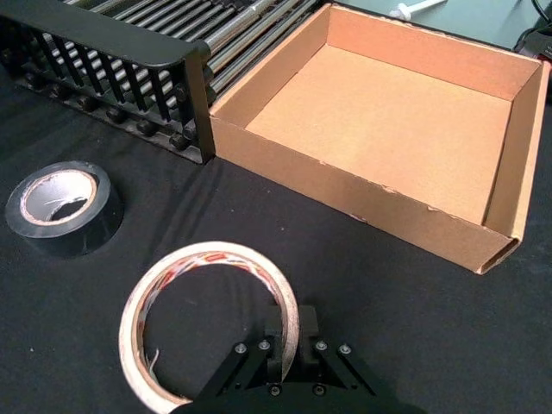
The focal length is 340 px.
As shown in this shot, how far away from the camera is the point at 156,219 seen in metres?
0.224

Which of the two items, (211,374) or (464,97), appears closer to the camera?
(211,374)

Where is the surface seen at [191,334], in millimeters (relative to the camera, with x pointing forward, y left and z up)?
(181, 47, -65)

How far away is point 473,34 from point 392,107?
18.5 centimetres

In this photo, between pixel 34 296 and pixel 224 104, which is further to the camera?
pixel 224 104

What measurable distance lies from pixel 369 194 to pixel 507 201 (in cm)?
8.4

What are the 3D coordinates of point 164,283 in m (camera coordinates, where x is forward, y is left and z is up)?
(0.196, 0.066, -0.041)

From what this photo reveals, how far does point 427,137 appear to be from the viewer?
0.905ft

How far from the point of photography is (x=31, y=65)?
11.61 inches

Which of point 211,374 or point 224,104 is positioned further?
point 224,104

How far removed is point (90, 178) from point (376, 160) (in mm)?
200

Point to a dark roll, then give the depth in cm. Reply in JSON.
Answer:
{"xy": [59, 207], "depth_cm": 22.9}

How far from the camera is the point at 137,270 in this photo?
0.663ft

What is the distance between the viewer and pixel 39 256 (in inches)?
8.12

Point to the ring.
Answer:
(139, 304)

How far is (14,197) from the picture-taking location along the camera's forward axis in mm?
202

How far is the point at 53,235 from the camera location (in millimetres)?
187

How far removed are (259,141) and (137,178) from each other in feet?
0.313

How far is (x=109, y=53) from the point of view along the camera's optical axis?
0.186 m
